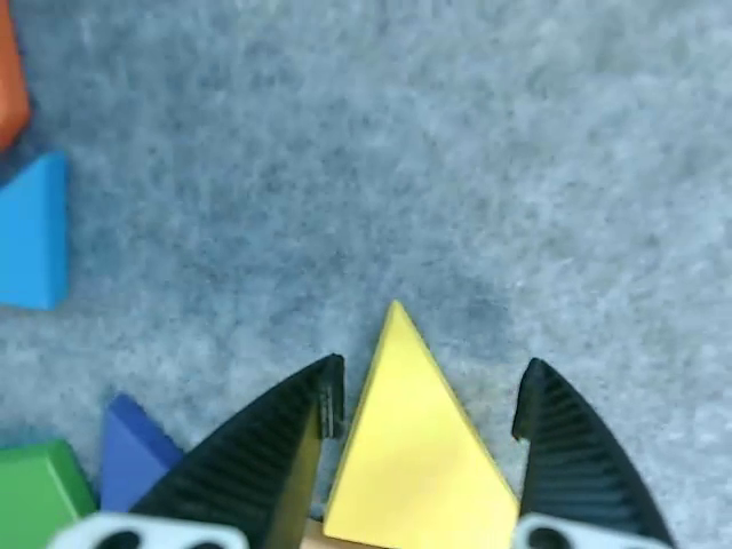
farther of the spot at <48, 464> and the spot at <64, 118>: The spot at <48, 464>.
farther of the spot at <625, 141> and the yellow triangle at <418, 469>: The yellow triangle at <418, 469>.
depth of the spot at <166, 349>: 5 inches.
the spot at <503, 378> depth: 5 inches.
